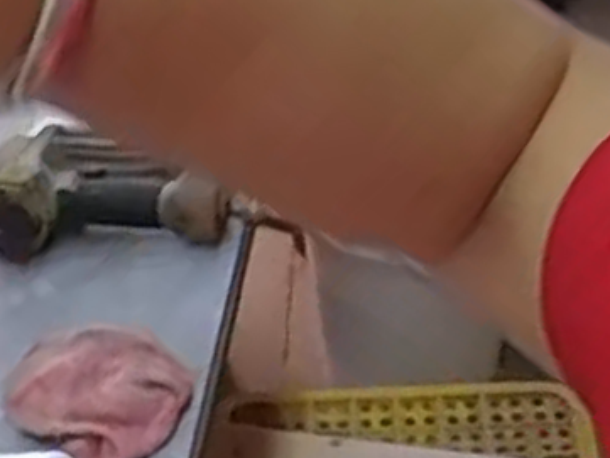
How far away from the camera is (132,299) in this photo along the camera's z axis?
2.968 feet

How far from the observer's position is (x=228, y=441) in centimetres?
115.1

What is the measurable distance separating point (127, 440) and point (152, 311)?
174 millimetres

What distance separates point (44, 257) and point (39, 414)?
0.179 metres

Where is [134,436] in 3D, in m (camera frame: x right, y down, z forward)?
(-0.108, 0.131, 0.752)

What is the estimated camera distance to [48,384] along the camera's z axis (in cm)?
76.6

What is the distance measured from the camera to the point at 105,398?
762mm

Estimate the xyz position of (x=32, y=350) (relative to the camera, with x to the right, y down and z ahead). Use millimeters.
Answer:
(-181, 81, 791)

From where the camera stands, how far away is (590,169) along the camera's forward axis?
297mm

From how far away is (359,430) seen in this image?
4.163ft

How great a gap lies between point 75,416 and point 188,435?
0.073 m

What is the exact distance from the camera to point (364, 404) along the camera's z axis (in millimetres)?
1286

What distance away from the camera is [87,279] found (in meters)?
0.901

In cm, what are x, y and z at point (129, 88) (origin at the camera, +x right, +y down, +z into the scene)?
(-3.8, -3.1, 26.2)

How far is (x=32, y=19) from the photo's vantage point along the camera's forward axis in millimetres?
226
